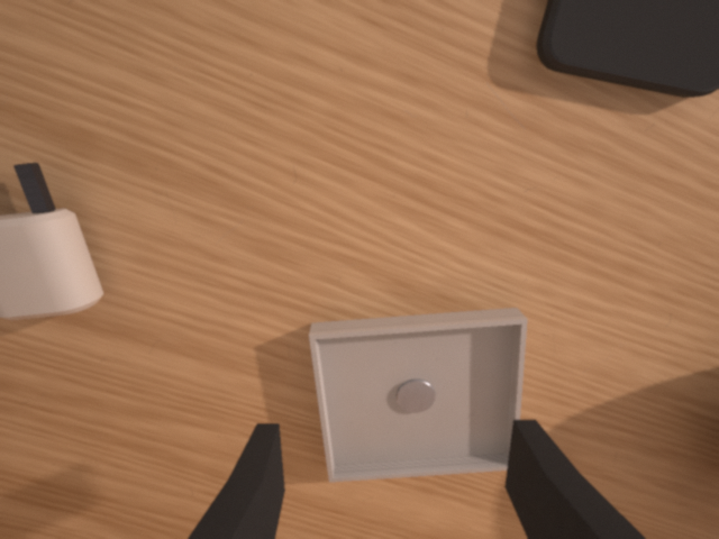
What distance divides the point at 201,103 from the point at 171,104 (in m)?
0.011

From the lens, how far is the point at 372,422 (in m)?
0.189

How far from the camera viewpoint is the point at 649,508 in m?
0.214

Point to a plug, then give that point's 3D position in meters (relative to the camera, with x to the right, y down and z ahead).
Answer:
(44, 256), at (-0.115, -0.005, 0.142)

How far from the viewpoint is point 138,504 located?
21.0 centimetres

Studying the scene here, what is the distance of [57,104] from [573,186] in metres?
0.200

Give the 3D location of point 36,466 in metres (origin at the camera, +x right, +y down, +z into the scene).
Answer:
(-0.167, 0.102, 0.200)

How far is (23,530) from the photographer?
8.49 inches

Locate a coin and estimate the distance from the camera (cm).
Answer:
(416, 395), 18.2 cm

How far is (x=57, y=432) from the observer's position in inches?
7.62

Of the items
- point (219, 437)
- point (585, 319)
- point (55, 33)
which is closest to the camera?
point (55, 33)

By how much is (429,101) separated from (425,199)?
0.119 ft

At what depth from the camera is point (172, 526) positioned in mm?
216

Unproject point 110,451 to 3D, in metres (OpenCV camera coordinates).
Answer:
(-0.127, 0.093, 0.198)

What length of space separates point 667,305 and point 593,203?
0.063 meters

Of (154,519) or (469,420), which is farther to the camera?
(154,519)

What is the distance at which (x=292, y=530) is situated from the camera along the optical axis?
0.714 feet

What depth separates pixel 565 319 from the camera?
0.175 m

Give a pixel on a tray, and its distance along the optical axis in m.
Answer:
[443,359], 0.178 m
